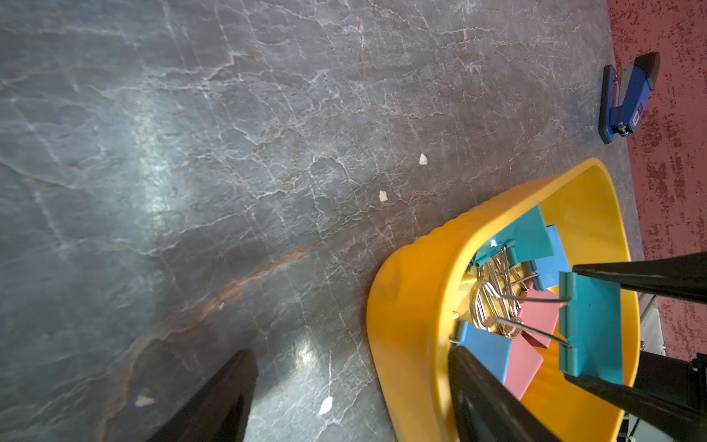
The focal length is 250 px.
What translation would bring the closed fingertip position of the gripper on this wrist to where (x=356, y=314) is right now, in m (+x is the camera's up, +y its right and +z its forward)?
(-0.002, 0.003, 0.051)

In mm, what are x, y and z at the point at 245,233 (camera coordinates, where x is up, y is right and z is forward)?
(-6, -50, 118)

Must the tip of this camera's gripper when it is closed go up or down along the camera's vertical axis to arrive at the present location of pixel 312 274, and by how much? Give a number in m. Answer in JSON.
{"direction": "up", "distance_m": 0.022}

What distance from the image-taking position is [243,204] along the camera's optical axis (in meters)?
0.12

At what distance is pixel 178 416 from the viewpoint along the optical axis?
0.210 ft

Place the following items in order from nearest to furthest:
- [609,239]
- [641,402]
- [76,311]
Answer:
[76,311]
[641,402]
[609,239]

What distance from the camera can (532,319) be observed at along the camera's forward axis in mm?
224

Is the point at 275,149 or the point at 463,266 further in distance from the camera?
the point at 275,149

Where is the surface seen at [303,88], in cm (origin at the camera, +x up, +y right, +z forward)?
(6.9, -2.7, 14.1)

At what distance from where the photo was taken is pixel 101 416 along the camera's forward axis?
88mm

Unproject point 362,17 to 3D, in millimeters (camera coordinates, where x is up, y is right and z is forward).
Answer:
(127, 8, 168)

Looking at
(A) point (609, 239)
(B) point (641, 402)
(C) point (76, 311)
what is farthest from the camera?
(A) point (609, 239)

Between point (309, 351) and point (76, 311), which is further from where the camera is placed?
point (309, 351)

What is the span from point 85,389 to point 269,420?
0.231 feet

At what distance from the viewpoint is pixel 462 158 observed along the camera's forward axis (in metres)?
0.21

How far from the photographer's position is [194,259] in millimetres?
107

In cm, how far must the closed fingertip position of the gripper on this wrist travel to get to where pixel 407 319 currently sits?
3.0

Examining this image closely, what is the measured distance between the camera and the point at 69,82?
91mm

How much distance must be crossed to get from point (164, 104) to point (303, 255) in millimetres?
88

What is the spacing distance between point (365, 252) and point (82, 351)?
0.12 metres

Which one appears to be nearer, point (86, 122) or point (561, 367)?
point (86, 122)

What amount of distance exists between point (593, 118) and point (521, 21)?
9.23 inches

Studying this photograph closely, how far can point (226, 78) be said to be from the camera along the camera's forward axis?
11.9 centimetres

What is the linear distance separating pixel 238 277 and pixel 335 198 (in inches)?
2.52

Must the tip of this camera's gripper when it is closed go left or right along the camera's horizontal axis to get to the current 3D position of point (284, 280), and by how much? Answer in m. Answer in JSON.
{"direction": "left", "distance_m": 0.034}

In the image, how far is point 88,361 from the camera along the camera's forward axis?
8.8 centimetres

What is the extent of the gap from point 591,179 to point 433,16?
7.15 inches
